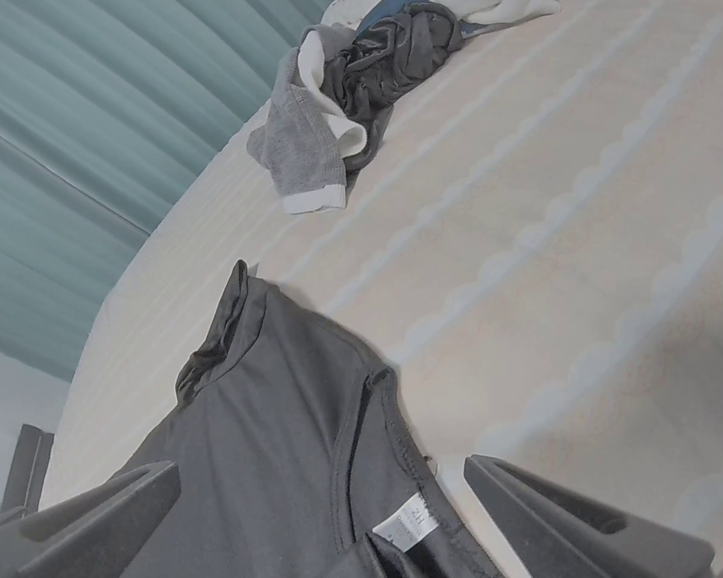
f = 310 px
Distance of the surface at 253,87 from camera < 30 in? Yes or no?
No
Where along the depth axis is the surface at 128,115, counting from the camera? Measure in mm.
1091 mm
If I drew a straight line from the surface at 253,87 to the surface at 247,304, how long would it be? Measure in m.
1.425 m
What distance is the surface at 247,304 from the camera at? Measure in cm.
29.7 cm
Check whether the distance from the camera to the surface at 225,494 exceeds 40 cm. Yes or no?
No
